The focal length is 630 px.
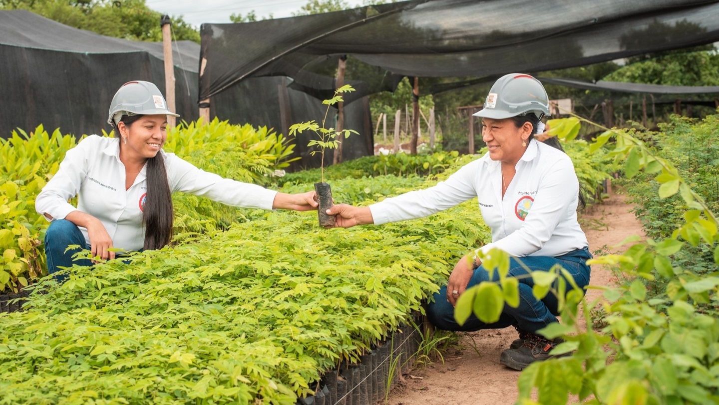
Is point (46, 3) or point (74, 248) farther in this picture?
point (46, 3)

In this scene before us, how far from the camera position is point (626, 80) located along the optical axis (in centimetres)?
2248

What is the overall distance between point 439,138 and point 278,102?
15.7 feet

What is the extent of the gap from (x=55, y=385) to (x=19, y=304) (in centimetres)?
228

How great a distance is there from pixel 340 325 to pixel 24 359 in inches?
45.8

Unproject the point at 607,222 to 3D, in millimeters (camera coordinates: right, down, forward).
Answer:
(3156, 251, 8070)

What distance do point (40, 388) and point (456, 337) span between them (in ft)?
8.10

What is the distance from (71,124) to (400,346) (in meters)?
8.92

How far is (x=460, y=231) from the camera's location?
4.24 meters

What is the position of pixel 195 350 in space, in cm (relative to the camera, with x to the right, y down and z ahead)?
(-57, 52, 222)

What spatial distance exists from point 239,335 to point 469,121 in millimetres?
12465

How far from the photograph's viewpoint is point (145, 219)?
373 centimetres

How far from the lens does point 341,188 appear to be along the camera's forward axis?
6.05 metres

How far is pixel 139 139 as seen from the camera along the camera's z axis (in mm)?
3701

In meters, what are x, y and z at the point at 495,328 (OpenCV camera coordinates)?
(0.82, 0.76, 3.82)

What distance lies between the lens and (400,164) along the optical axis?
1029cm

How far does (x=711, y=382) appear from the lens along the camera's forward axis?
137cm

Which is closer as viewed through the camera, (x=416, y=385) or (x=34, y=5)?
(x=416, y=385)

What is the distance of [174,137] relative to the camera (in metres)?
6.47

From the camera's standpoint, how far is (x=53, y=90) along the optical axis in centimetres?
1015

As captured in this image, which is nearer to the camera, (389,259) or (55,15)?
(389,259)

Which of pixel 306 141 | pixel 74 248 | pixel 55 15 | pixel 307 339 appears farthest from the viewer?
pixel 55 15

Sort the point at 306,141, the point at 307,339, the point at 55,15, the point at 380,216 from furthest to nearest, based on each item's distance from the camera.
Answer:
the point at 55,15 → the point at 306,141 → the point at 380,216 → the point at 307,339
